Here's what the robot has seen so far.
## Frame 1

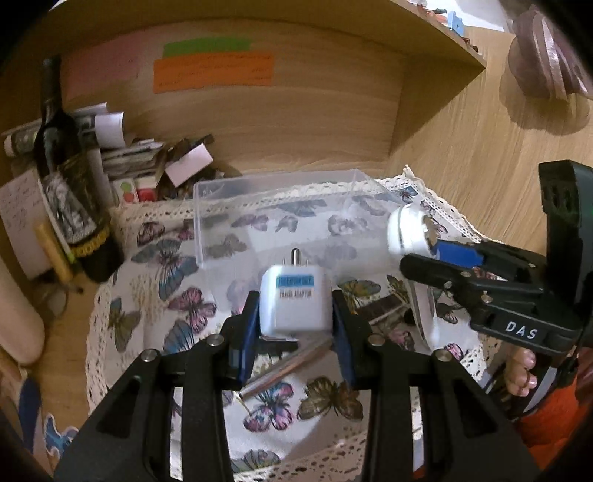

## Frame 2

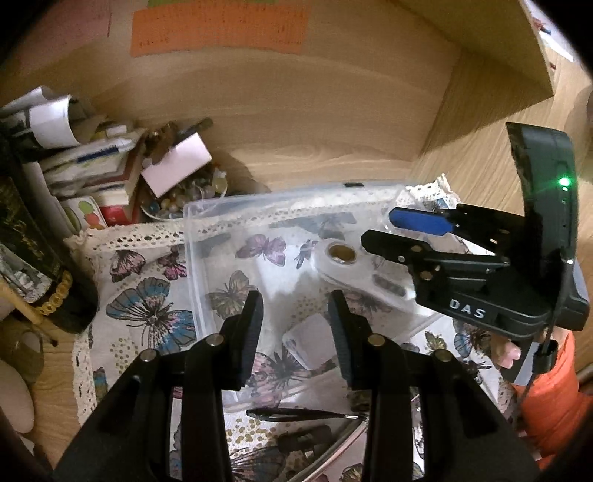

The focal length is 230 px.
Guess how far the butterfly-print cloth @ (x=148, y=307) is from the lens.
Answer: 0.169 m
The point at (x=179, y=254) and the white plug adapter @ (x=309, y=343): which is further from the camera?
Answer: the point at (x=179, y=254)
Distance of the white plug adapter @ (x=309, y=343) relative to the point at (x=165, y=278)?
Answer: 0.150 m
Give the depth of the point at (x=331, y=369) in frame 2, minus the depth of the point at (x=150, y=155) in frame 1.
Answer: -0.059 m
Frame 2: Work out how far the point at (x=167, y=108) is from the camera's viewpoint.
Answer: 0.206 m
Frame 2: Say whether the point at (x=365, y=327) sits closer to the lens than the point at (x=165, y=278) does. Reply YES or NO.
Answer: YES
